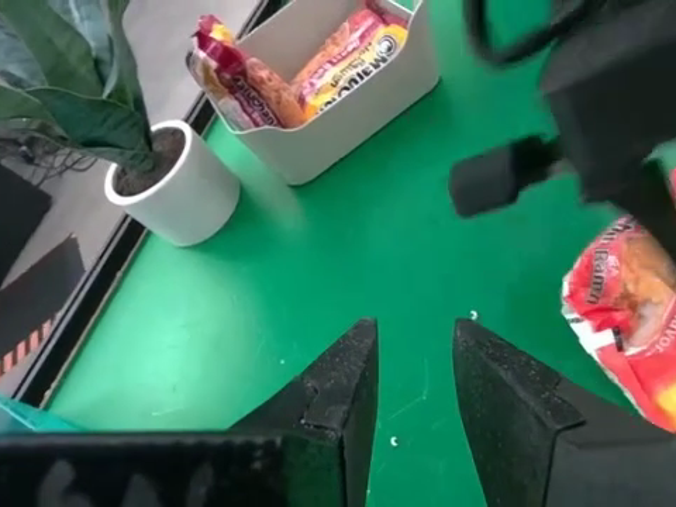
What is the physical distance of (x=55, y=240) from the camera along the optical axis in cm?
225.1

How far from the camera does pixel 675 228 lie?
0.177 m

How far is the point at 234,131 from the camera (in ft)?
1.242

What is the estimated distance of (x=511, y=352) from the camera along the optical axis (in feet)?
0.268

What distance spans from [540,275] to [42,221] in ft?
8.745

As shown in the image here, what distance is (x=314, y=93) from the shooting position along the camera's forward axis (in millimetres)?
420

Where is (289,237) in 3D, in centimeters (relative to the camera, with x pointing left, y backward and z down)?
(4.1, -40.1, -1.4)

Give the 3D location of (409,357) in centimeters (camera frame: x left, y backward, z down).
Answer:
(-4.7, -29.6, 6.8)

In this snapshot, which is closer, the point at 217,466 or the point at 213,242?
the point at 217,466

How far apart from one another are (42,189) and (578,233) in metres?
2.890

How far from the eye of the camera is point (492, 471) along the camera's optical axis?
0.078 metres

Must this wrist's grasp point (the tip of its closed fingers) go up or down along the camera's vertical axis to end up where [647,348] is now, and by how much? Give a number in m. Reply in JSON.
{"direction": "down", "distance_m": 0.024}

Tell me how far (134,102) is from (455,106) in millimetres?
263

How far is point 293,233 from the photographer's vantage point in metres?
0.402

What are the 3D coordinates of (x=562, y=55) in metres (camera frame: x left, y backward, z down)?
(-0.075, -0.146, -0.066)

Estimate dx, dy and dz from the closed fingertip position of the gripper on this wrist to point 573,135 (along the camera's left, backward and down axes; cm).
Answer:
(-5.4, -2.7, -5.6)

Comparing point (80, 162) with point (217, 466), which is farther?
point (80, 162)

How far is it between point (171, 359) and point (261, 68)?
249 mm

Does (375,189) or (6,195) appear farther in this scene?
(6,195)

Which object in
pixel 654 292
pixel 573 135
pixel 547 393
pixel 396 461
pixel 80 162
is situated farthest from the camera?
pixel 80 162

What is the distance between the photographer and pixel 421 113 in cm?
40.7

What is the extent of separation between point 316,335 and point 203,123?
33.3 cm

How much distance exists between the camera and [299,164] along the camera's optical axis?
1.321ft

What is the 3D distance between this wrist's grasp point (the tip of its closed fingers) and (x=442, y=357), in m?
0.190

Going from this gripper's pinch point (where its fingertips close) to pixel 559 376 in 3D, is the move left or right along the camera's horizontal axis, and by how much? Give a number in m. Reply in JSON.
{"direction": "right", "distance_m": 0.018}

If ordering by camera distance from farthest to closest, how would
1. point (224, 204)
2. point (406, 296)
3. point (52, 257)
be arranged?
point (52, 257) → point (224, 204) → point (406, 296)

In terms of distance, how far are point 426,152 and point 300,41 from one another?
185mm
